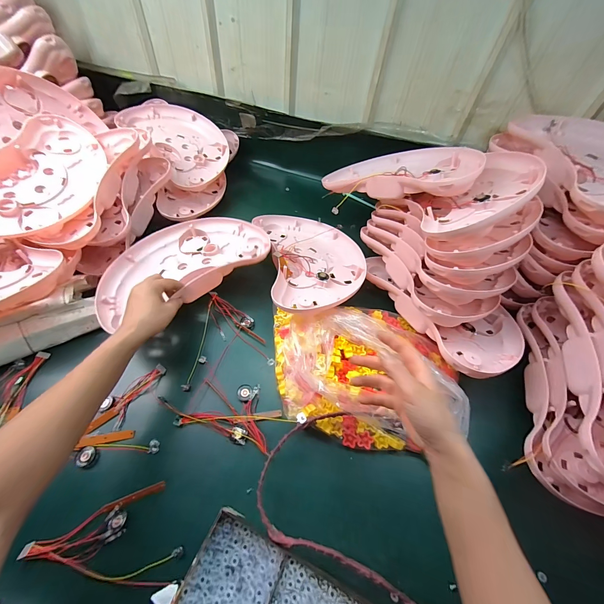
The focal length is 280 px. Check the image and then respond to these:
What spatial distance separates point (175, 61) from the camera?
79.6 cm

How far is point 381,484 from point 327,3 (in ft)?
3.14

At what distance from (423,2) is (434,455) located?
812mm

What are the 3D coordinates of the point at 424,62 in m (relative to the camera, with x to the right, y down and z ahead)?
(0.275, -0.545, 0.623)

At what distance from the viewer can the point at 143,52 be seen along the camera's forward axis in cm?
81.6

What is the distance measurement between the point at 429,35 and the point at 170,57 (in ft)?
2.32

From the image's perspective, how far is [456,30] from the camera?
570mm

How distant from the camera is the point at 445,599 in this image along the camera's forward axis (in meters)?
0.35

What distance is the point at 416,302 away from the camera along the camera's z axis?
482 mm

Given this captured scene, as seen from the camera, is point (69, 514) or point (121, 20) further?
point (121, 20)

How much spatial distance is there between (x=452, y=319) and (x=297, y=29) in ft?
2.47

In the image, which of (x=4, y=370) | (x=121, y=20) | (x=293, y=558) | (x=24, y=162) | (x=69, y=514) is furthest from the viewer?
(x=121, y=20)

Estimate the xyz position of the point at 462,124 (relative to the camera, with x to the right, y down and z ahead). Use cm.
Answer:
(38.9, -43.3, 67.5)

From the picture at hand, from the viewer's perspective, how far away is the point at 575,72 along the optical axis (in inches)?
21.84

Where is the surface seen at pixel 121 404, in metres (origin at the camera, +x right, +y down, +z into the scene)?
(-0.305, 0.172, 0.467)

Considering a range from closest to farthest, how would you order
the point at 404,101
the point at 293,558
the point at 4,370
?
the point at 293,558 → the point at 4,370 → the point at 404,101

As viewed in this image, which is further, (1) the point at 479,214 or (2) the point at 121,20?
(2) the point at 121,20

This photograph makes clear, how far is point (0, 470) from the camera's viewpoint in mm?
258

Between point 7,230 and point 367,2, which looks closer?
point 7,230

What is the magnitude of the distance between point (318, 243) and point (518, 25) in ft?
1.84

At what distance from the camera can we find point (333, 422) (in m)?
0.46

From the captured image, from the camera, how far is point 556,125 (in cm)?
61.6

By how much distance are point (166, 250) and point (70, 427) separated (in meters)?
0.40
